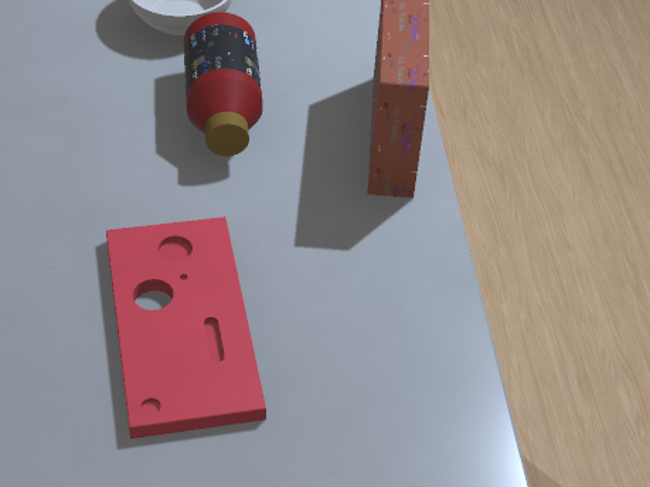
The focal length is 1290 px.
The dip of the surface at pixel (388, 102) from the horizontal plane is 90 deg.
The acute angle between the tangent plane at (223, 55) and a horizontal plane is 0 deg.
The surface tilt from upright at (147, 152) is 90 deg.
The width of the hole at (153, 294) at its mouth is 0.025m.
